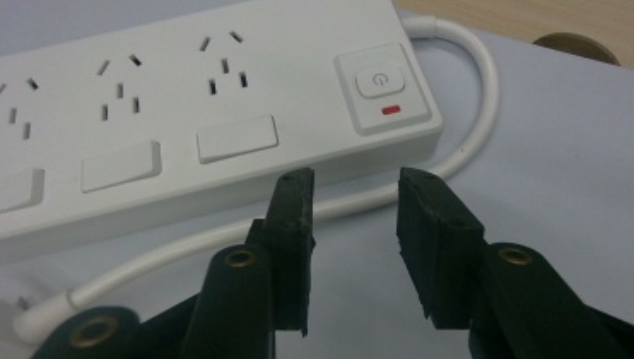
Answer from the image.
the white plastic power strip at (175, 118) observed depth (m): 0.145
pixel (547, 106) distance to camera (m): 0.161
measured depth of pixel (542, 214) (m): 0.143
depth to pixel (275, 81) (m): 0.148
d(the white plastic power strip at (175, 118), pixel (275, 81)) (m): 0.042
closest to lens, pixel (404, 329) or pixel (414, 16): pixel (404, 329)
